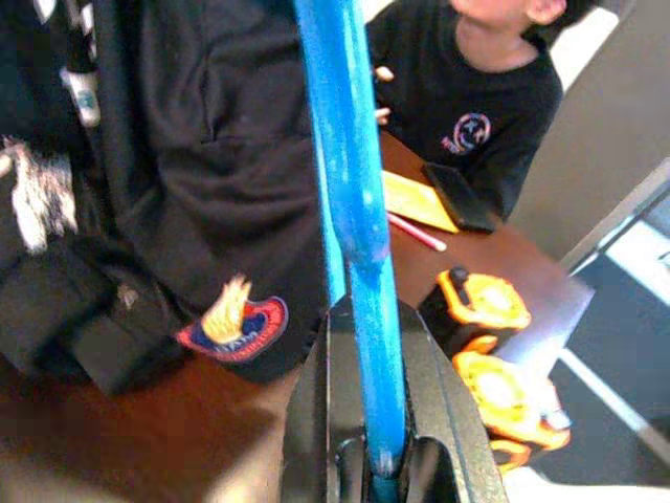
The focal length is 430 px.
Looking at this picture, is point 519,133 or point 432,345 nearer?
point 432,345

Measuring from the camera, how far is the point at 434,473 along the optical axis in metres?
0.065

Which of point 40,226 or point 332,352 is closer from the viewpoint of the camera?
point 332,352

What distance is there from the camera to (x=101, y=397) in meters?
0.292

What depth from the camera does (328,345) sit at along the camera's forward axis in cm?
8.1

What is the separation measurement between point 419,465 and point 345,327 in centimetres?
2.8

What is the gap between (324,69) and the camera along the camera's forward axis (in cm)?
5.3

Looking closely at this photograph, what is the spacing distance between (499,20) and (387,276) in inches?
31.86

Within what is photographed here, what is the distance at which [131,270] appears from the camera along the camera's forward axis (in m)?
0.320

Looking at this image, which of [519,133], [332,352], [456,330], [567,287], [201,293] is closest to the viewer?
[332,352]

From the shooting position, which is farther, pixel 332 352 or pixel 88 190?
pixel 88 190

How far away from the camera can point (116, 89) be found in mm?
225

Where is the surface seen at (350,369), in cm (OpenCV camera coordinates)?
(0.3, 2.3, 7.6)

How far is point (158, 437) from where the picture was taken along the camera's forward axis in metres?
0.289

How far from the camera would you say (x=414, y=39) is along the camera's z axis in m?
0.886

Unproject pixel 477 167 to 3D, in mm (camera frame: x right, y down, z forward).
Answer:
(320, -171, 953)

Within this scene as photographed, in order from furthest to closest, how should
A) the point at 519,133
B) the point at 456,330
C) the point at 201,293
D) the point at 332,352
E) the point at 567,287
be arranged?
the point at 519,133 → the point at 567,287 → the point at 456,330 → the point at 201,293 → the point at 332,352

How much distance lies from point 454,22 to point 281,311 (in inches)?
30.90

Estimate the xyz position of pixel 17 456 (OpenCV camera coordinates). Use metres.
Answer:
(-0.193, 0.129, 0.254)

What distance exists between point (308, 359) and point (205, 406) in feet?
0.900

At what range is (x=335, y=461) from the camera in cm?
6.1

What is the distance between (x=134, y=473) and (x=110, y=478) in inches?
0.54
